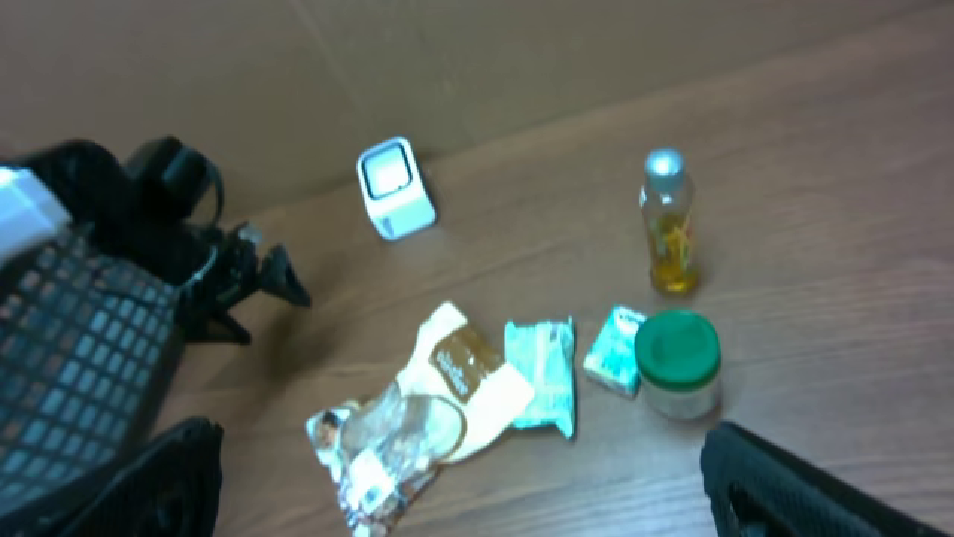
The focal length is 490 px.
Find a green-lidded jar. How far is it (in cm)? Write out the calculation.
Location: (677, 337)
Opposite edges: (678, 311), (678, 418)
Size in the image = 418 − 311 = 107 px
Real size ≈ 9.2 cm
Distance = focal length × real size ÷ size in the image = 490 × 9.2 ÷ 107 = 42.1 cm
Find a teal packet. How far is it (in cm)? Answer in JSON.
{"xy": [538, 343], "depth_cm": 50.6}
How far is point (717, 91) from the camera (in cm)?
66.3
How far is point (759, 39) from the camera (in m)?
0.650
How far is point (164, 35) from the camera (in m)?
0.678
